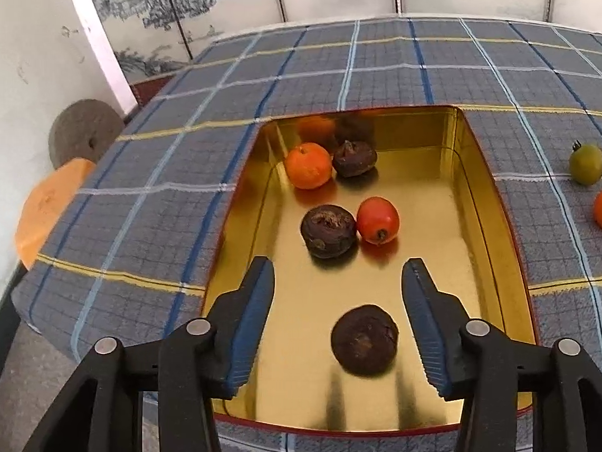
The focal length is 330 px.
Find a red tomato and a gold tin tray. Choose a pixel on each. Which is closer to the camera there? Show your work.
Red tomato: pixel (378, 220), depth: about 21.6 cm
Gold tin tray: pixel (504, 224), depth: about 17.5 cm
Compare the depths: 17.5 < 21.6
Closer: gold tin tray
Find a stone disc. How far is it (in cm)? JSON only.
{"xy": [82, 134], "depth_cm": 119.7}
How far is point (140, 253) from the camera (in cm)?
25.5
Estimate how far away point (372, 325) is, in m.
0.16
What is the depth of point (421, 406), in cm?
15.0
